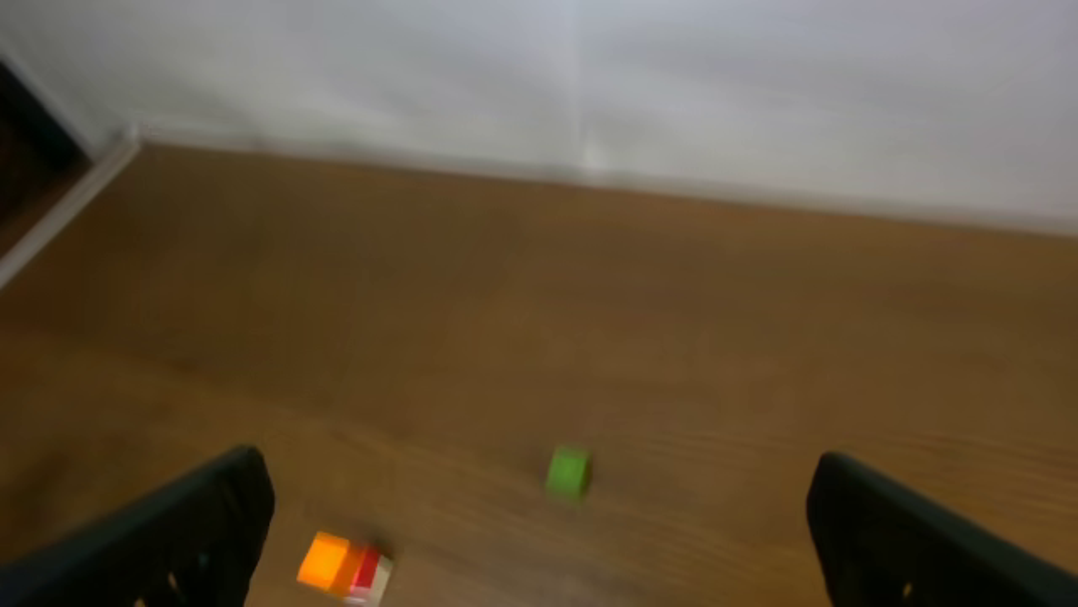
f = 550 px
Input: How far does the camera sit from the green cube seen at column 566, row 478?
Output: 42.3 centimetres, roughly.
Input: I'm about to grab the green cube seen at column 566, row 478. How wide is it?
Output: It measures about 3.1 centimetres.
